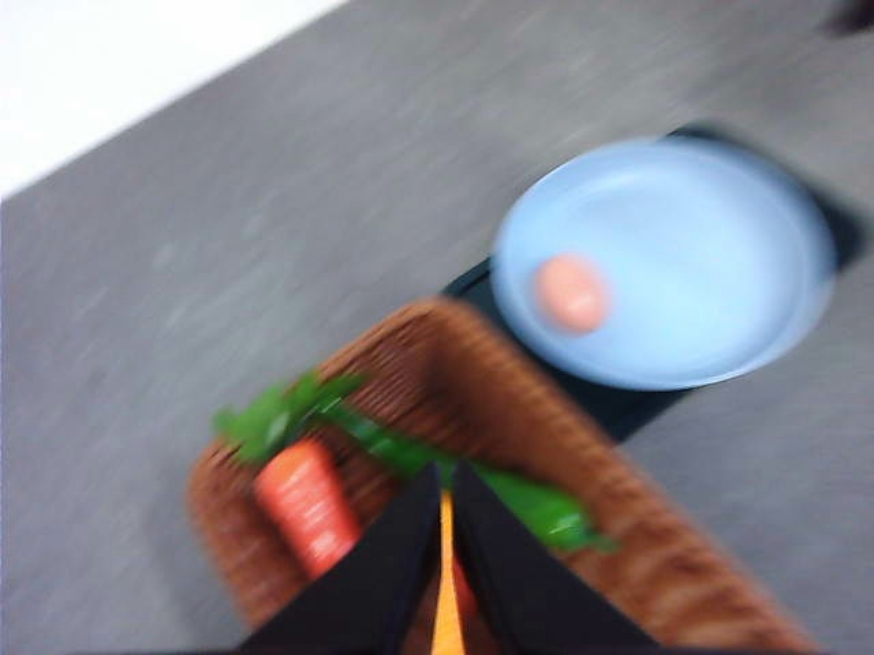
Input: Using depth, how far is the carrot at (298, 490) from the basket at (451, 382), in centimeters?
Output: 11.9
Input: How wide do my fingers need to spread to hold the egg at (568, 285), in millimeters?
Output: 44
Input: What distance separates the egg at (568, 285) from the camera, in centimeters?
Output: 40.6
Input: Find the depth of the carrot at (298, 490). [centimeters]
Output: 33.8
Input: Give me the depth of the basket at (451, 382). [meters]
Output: 0.406
